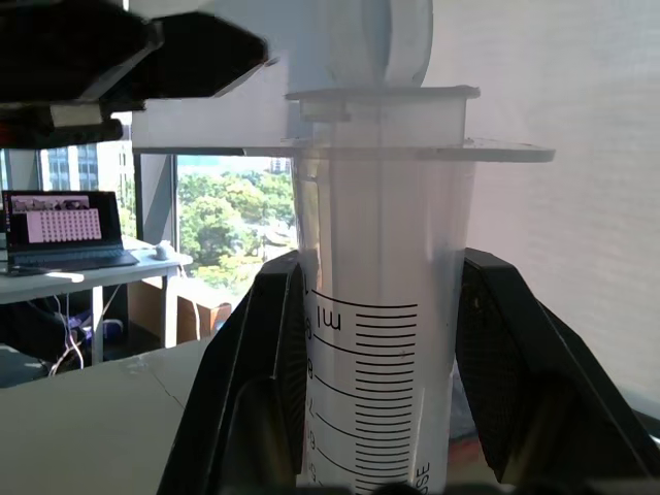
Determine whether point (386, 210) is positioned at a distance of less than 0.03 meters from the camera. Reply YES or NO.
NO.
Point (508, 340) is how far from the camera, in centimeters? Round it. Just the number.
7
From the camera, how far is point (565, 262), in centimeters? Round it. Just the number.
63
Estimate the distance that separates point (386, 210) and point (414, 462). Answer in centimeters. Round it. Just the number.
6
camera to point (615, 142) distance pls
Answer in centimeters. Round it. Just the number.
54
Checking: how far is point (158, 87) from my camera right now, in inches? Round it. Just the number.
6
